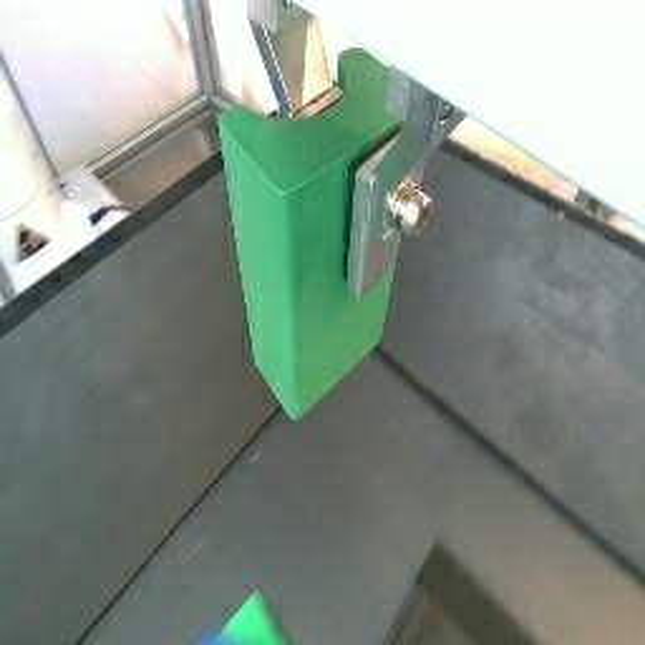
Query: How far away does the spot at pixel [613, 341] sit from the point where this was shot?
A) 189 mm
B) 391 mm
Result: B
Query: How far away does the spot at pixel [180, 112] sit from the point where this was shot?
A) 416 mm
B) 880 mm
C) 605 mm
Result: B
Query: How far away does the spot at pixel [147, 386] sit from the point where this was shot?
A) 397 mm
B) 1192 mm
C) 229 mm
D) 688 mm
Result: A
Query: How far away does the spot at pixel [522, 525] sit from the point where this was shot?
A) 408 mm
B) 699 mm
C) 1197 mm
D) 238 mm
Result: A
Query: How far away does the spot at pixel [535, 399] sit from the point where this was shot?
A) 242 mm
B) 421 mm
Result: B
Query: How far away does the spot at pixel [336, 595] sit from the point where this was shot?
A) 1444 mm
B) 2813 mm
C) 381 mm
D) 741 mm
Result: C
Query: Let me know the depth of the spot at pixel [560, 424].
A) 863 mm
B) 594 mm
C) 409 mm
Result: C
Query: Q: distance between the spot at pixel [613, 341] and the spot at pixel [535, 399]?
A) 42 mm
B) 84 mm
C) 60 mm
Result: B
